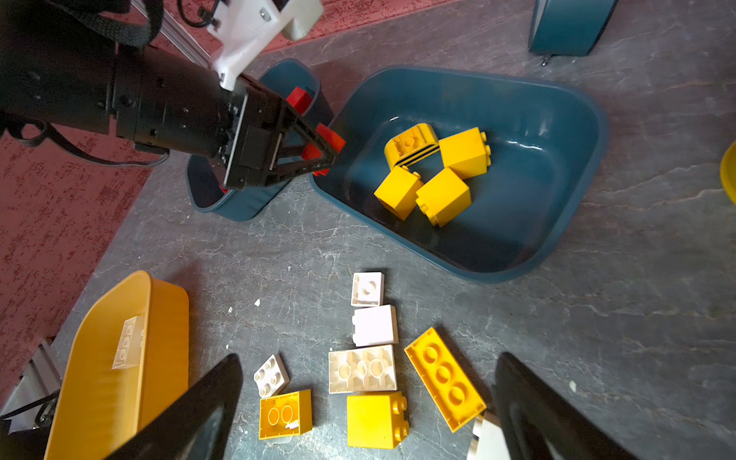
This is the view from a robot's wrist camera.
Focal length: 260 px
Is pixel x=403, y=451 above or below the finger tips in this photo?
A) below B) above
A

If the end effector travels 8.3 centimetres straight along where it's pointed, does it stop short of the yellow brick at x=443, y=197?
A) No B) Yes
B

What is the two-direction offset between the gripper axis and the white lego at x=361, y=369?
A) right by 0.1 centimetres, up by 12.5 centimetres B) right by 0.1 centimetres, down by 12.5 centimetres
B

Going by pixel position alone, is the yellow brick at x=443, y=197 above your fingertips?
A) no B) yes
B

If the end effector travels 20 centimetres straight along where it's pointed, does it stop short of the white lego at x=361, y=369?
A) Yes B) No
B

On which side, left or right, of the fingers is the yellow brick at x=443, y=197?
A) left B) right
B

